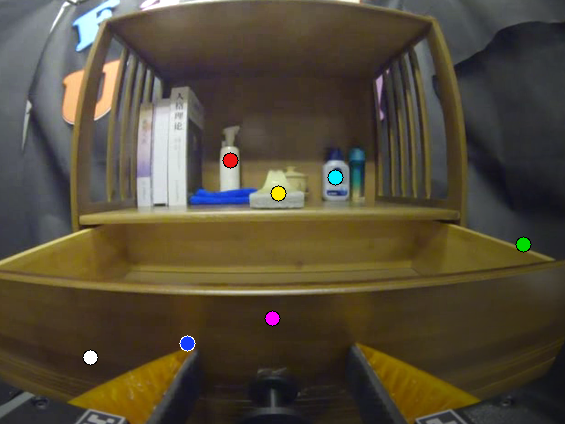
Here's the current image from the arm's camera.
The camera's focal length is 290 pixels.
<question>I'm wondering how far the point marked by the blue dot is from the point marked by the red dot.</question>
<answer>Approx. 21.7 inches</answer>
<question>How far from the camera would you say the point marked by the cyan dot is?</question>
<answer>Approx. 25.7 inches</answer>
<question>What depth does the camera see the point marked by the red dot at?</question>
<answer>Approx. 25.0 inches</answer>
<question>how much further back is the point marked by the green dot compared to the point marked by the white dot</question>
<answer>Approx. 19.2 inches</answer>
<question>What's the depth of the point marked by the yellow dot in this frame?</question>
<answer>Approx. 14.7 inches</answer>
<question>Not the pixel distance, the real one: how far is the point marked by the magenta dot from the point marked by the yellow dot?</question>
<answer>Approx. 10.1 inches</answer>
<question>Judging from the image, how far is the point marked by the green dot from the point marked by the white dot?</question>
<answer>Approx. 37.2 inches</answer>
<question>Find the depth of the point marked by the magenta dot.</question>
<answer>Approx. 5.2 inches</answer>
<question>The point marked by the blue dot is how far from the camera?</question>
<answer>Approx. 5.2 inches</answer>
